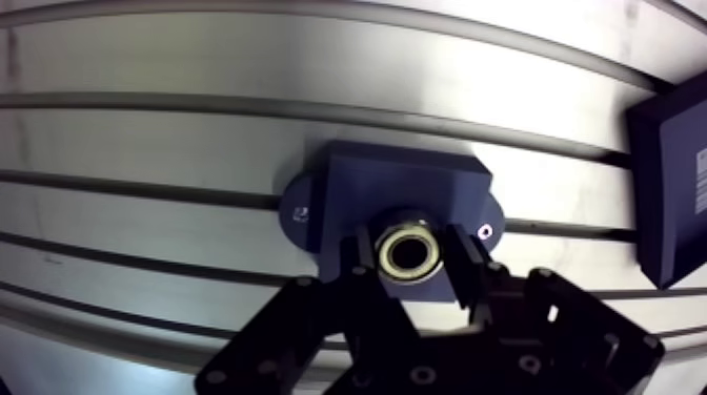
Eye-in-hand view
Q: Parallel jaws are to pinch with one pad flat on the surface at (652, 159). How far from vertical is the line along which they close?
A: 90 deg.
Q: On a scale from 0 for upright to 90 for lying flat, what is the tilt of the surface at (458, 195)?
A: 84 deg.
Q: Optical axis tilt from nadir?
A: 25 deg.
